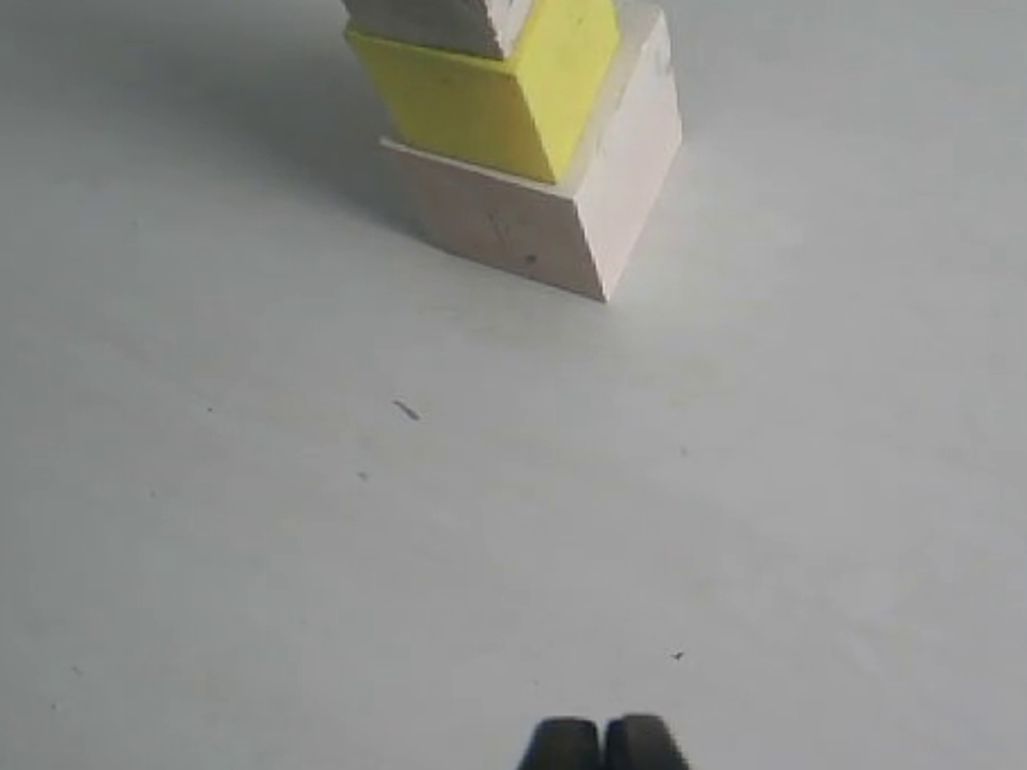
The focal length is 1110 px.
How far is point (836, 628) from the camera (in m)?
0.398
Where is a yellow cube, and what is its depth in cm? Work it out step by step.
Location: (508, 116)
Opposite edges: (391, 114), (602, 78)
Size in pixels = √((602 − 391)² + (114 − 78)²) = 214 px
True size ≈ 7.2 cm
Depth = focal length × true size ÷ size in pixels = 1110 × 7.2 ÷ 214 = 37.3 cm
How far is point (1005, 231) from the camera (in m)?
0.430
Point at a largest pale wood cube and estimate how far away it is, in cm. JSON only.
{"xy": [569, 235], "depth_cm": 40.6}
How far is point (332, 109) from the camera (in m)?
0.506
